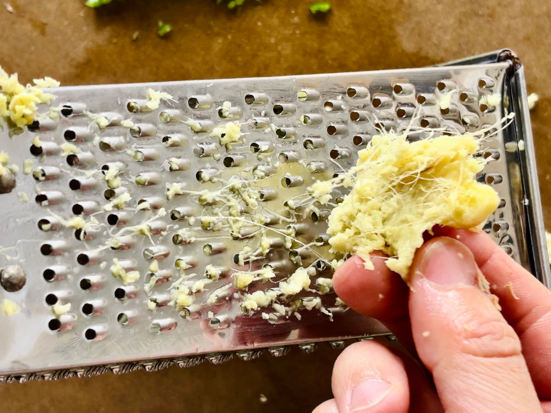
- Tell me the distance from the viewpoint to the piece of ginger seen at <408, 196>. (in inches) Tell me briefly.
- The camera is 5.6 inches from the piece of ginger seen at <408, 196>.
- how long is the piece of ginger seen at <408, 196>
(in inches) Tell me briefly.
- 1.5 inches or so.
